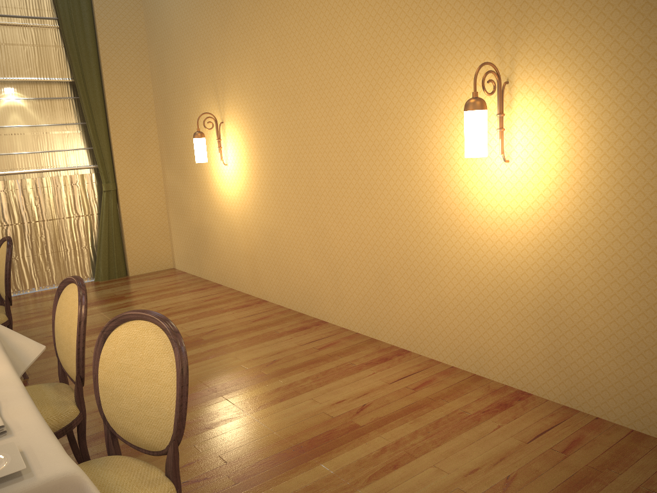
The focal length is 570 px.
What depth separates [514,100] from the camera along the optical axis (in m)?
2.95

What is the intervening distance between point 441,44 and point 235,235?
3.09 meters

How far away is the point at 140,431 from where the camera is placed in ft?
5.97

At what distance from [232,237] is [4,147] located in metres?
2.73

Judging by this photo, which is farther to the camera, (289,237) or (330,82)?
(289,237)

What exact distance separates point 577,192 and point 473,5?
1156mm

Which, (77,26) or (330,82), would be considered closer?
(330,82)

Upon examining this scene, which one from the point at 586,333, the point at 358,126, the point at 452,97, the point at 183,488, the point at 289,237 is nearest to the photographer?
the point at 183,488

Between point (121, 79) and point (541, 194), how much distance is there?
5303 mm

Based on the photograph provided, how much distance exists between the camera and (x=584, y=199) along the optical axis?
8.98 feet

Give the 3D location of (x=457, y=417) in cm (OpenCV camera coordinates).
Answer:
(67, 89, 295)

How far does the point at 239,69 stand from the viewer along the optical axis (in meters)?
5.10

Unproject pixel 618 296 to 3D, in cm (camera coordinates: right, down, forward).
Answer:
(137, 23, 268)

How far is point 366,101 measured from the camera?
3848 millimetres

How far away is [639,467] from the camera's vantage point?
7.96 feet

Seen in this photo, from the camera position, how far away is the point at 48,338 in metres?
4.69

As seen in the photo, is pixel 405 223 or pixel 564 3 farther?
pixel 405 223

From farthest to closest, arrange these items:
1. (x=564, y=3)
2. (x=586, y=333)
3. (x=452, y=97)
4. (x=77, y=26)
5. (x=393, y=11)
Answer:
(x=77, y=26) > (x=393, y=11) > (x=452, y=97) > (x=586, y=333) > (x=564, y=3)

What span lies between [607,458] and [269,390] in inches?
72.2

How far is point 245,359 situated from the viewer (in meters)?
3.96

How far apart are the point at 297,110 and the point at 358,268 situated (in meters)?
1.35

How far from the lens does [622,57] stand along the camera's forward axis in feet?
8.17

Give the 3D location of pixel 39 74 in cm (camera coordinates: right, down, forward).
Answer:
(-313, -186, 616)
